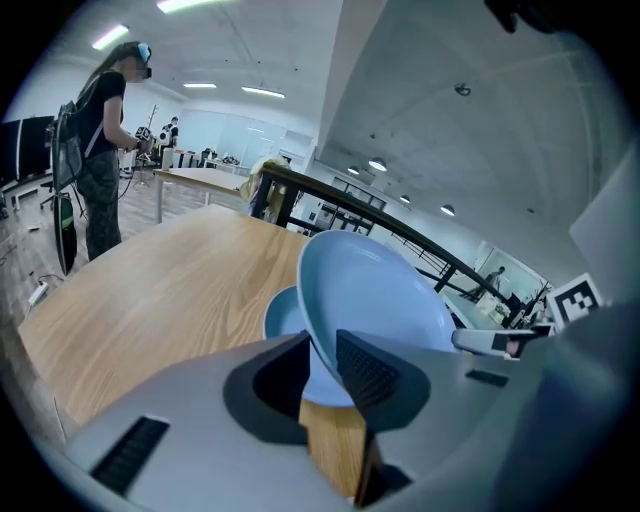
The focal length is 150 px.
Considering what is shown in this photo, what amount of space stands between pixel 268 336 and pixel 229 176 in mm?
1787

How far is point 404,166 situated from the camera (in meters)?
4.518

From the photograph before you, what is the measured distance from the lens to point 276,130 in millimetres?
3676

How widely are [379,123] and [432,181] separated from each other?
9.803 feet

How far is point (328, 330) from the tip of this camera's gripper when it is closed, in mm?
23

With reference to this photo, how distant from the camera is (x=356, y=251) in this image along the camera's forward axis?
0.198m

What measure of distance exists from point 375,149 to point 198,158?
5684 mm

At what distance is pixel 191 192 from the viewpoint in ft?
8.486

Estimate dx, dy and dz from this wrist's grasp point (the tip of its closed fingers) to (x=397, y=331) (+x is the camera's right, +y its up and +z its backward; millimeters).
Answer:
(85, -35, -49)

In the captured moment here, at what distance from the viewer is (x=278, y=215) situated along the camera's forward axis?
782 millimetres

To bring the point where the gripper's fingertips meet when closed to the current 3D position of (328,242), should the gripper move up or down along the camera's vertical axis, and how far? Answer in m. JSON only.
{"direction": "up", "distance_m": 0.071}

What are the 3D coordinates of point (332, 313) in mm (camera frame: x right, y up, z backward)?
(12, -54, -141)

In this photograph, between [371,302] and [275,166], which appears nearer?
[371,302]

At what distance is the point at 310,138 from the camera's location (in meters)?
3.953

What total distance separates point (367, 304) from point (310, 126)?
5.273 meters

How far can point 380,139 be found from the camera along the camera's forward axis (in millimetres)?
3674

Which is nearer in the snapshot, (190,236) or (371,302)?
(371,302)

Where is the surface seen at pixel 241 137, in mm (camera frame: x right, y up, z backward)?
(-2395, 3676, -3566)

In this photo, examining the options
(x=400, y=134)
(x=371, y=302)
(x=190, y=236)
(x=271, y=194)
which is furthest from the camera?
(x=400, y=134)

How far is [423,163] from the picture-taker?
3727 mm

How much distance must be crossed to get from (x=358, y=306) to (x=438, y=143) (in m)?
4.664

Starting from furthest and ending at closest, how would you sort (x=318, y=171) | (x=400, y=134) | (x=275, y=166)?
1. (x=318, y=171)
2. (x=400, y=134)
3. (x=275, y=166)

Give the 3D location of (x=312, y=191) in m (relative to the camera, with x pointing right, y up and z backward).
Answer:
(-0.038, 0.334, -0.722)

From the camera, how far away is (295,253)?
527mm

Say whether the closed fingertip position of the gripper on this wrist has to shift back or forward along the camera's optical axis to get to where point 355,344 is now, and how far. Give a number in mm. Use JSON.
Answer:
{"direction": "back", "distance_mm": 31}

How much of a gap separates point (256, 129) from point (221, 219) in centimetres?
505.1

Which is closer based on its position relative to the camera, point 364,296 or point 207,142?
point 364,296
